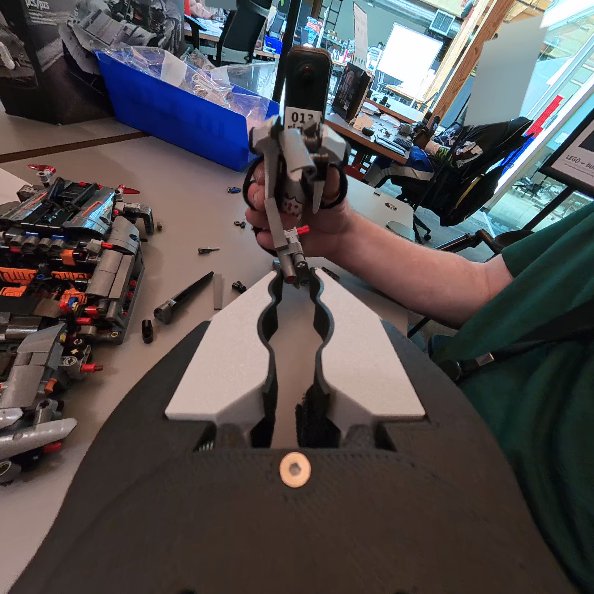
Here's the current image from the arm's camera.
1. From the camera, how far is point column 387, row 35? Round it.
446 cm.
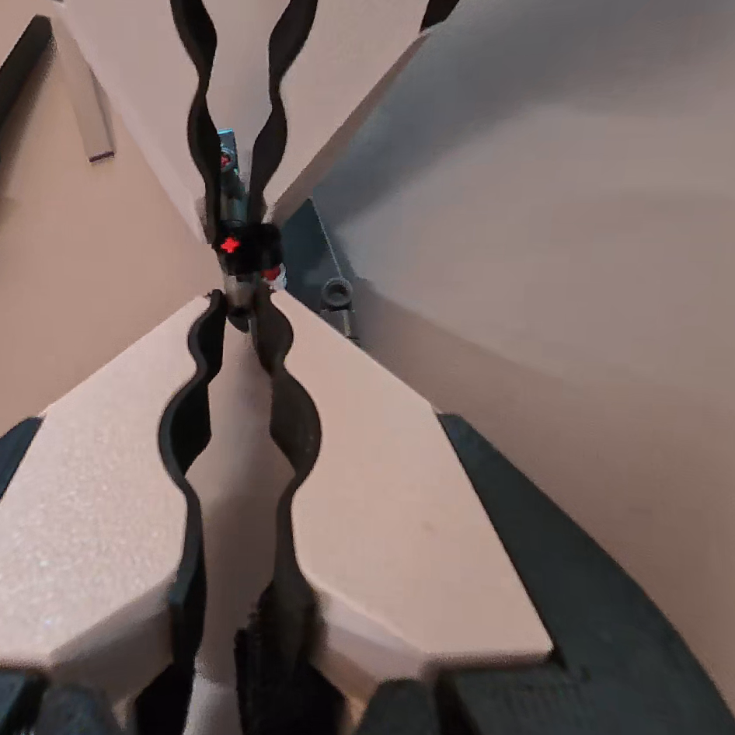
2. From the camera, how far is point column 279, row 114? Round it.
12 cm.
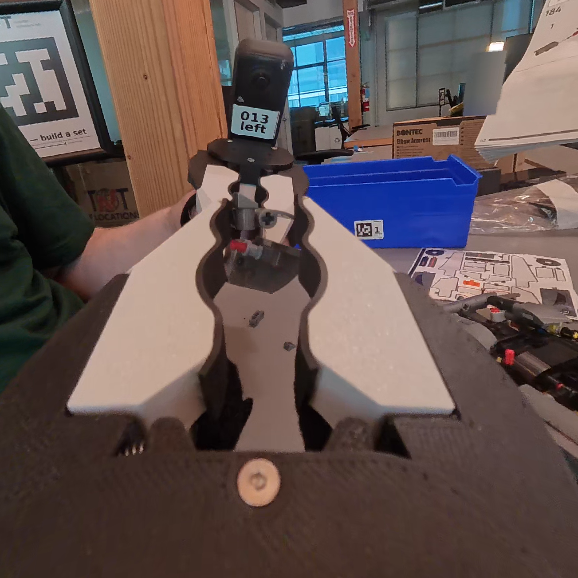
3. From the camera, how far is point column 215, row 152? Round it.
27 cm.
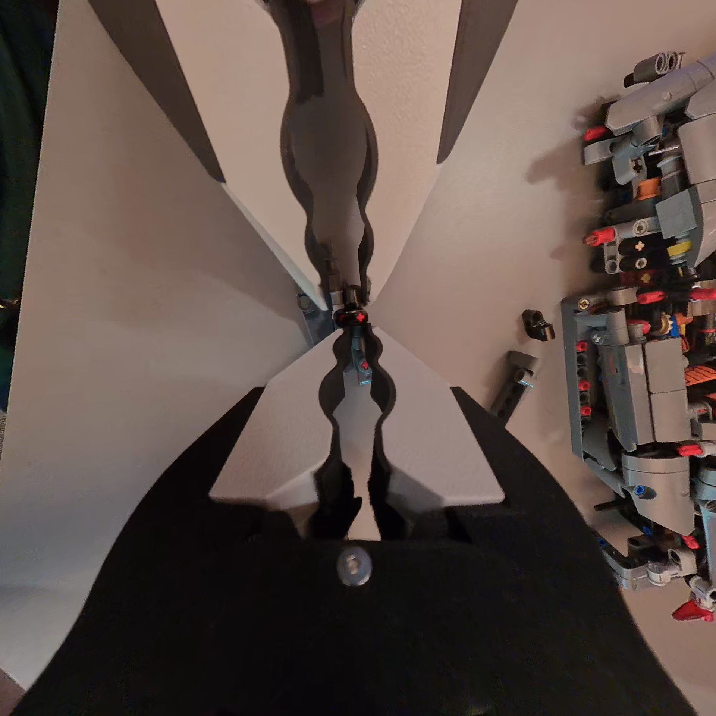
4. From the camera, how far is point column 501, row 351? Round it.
18 cm.
